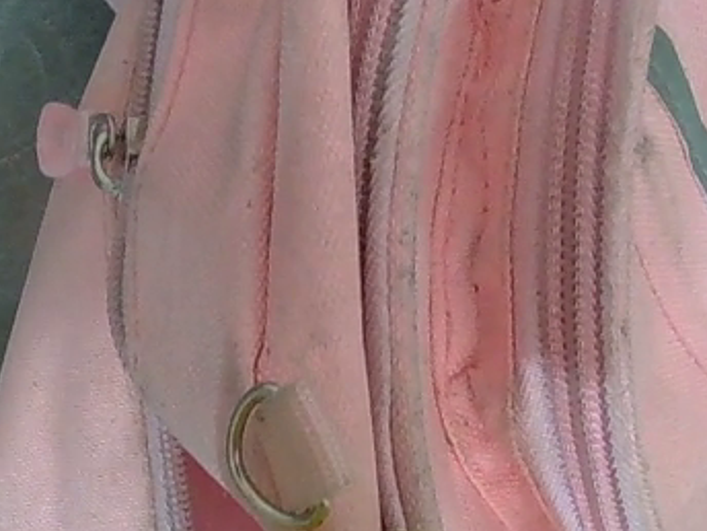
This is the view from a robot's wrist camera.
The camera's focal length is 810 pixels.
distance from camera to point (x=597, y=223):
10 centimeters
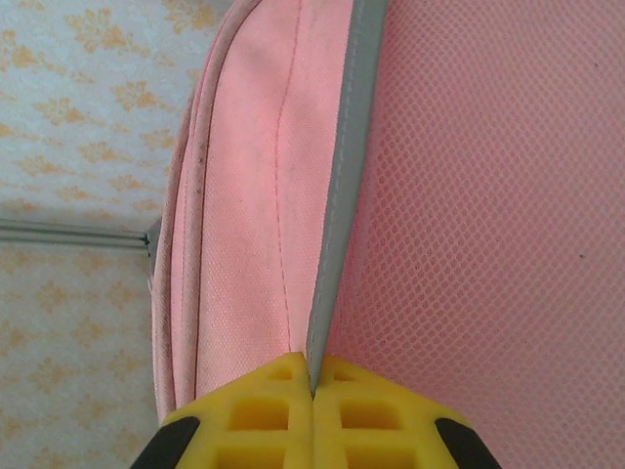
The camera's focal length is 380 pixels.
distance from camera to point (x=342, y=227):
9 centimeters
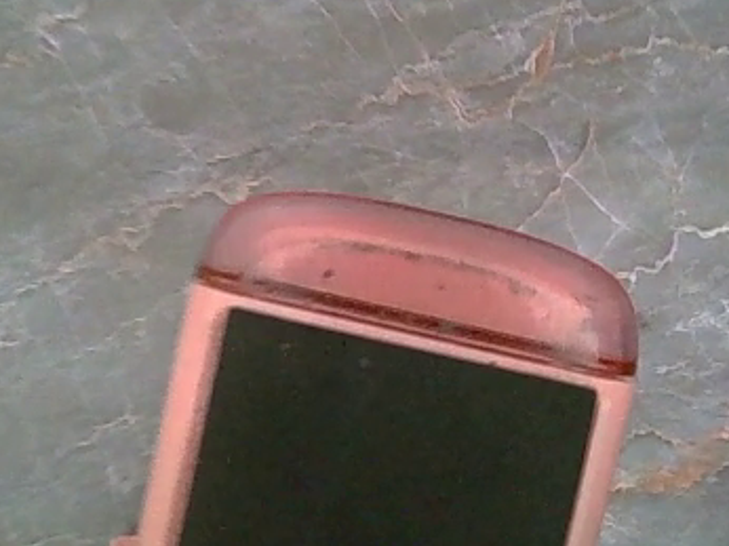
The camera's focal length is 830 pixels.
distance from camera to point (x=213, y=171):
17 centimeters
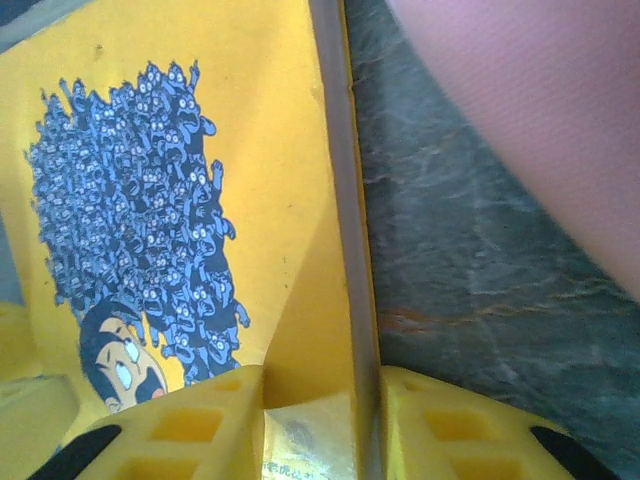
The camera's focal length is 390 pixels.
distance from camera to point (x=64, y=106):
11 centimeters
